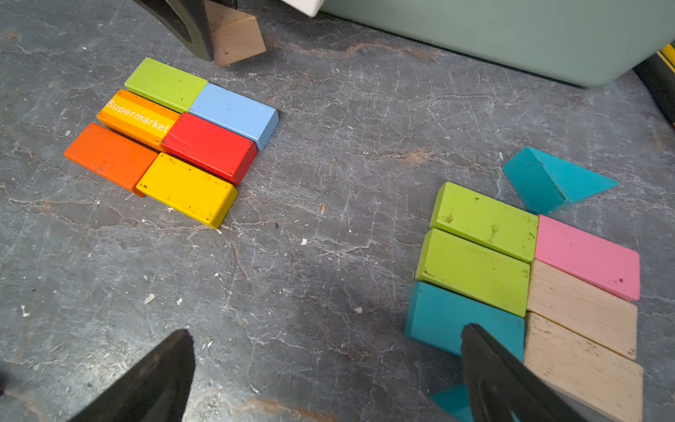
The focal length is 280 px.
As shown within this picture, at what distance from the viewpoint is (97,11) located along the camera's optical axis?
0.25 metres

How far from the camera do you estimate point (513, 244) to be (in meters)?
0.18

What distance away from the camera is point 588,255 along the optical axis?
179mm

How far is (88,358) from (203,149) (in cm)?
13.2

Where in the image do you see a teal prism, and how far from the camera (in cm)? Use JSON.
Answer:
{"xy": [553, 182], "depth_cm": 17.8}

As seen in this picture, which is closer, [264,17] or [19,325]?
[19,325]

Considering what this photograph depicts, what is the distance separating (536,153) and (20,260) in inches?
13.40

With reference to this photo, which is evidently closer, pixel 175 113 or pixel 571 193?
pixel 571 193

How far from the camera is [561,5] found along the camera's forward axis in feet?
0.60

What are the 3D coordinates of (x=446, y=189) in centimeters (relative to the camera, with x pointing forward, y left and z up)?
(18.8, -7.2, 1.4)

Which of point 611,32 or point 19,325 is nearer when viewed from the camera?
point 19,325

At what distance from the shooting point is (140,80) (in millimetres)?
206

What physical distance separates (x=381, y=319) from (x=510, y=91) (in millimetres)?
206

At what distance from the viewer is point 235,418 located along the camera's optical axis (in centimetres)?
15.4

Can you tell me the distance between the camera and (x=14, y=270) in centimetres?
17.0

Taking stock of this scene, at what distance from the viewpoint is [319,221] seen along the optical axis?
0.630 ft

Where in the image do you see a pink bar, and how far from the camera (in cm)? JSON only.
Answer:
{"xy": [587, 255], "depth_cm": 17.9}

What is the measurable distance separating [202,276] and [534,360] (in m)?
0.20

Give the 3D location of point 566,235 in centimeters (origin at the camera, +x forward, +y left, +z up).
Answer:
(18.2, -14.3, -1.4)
